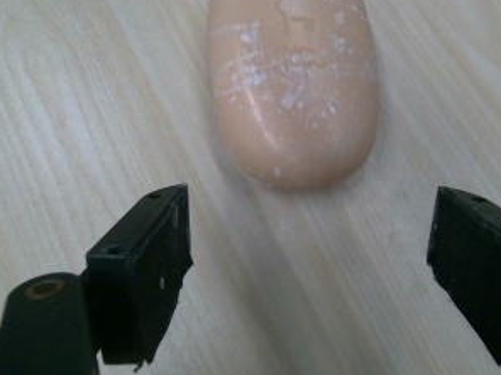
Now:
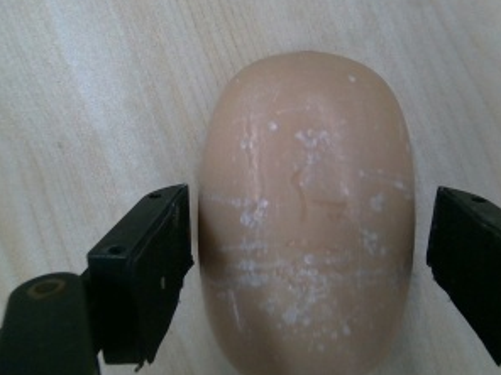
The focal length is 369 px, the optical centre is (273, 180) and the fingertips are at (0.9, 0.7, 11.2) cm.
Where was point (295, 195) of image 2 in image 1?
[278, 15]
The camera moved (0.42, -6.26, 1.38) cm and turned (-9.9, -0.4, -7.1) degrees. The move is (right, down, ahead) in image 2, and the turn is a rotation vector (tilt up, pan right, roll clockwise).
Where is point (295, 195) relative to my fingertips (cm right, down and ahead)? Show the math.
Same point in image 1: (278, 15)
Lens distortion: small
With the camera's turn undone = (278, 15) rotated by (9.9, 0.4, 7.1) degrees = (308, -66)
Parallax in y = -66 − 195 = -261 px
Pixels from centre = -66 − 180 = -246 px
Depth = (focal length × move down − pixels from centre × move ahead) / parallax = (369 × (-6.26) − (-246) × 1.38) / (-261) = (-2309.94 − (-339.48)) / (-261) = -1970.46 / (-261) = 7.5 cm
Right of the camera = (x − centre x) × depth / focal length = (295 − 273) × 7.5 / 369 = 0.4 cm
Down from the camera = (y − centre y) × depth / focal length = (195 − 180) × 7.5 / 369 = 0.3 cm
Offset = (right, down, depth) − fingertips = (0.4, 0.3, 7.5) − (0.9, 0.7, 11.2) = (-0.5, -0.4, -3.7) cm
If I closed now, would that point be between the fingertips? maybe
